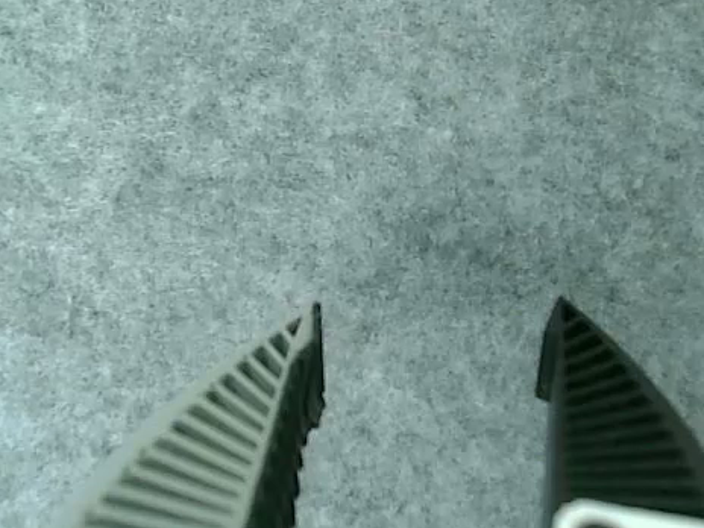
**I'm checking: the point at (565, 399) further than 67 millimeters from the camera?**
Yes.

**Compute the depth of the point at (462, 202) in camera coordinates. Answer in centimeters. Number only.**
18.8

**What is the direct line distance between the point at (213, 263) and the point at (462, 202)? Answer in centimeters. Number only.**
6.9

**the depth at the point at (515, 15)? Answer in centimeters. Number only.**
18.8

